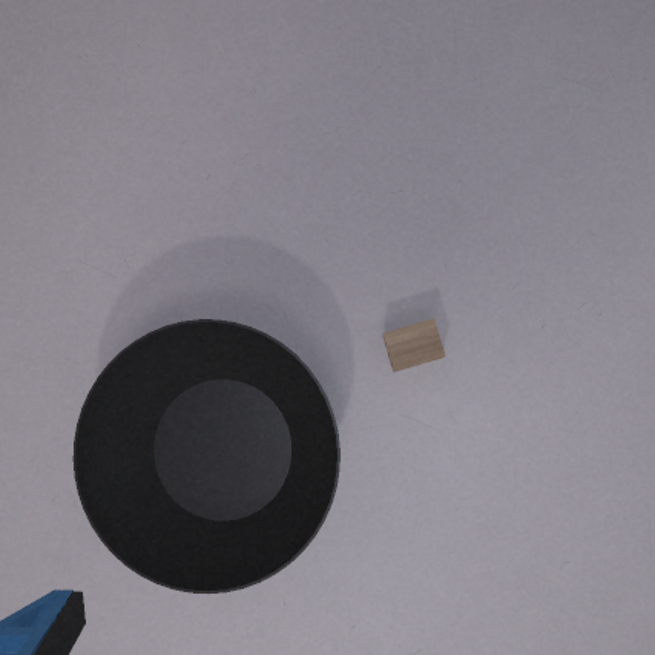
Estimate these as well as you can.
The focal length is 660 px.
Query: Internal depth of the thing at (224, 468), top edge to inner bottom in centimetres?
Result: 3.9
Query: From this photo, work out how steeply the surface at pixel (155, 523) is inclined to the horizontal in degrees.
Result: 53
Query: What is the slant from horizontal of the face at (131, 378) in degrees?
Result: 57
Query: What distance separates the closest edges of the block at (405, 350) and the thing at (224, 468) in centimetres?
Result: 4.3
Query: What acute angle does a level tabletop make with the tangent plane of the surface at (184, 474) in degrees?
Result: 0
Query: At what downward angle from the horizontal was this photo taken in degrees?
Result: 82
